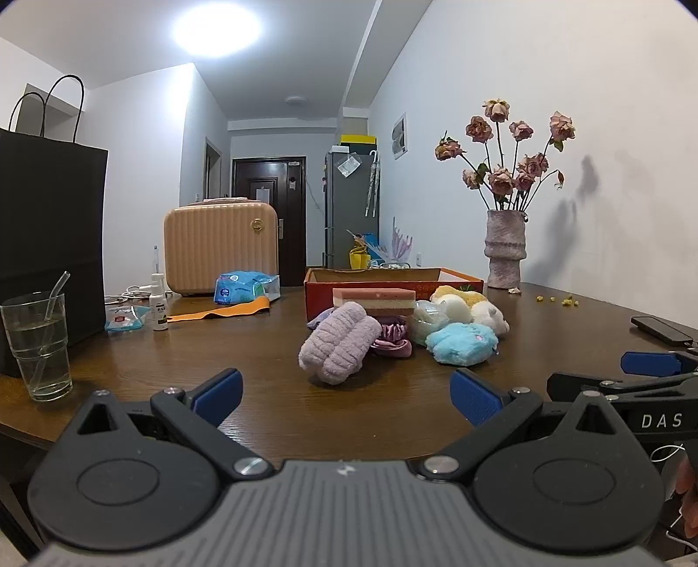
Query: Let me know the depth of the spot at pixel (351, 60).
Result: roughly 274.0 cm
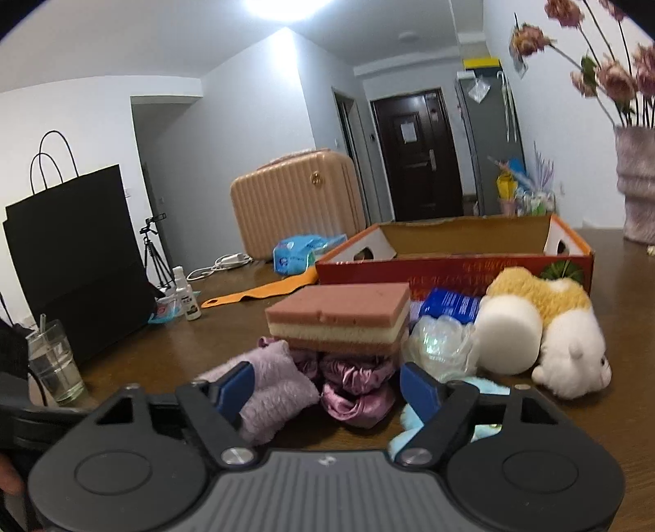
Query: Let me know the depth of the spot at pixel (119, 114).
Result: roughly 203.8 cm
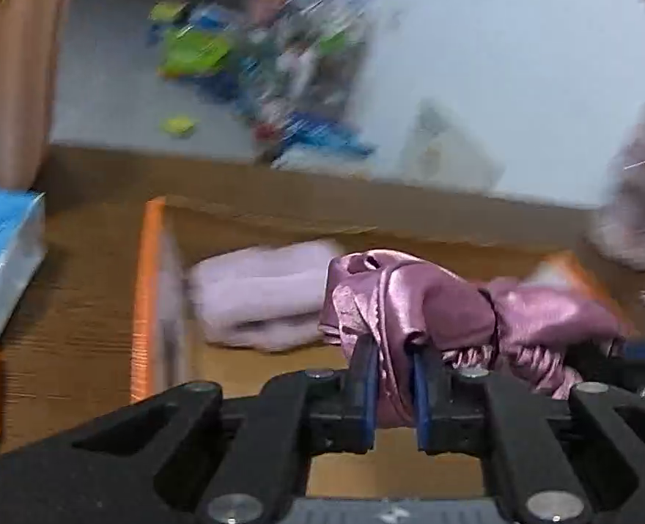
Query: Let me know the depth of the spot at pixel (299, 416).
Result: roughly 9.2 cm
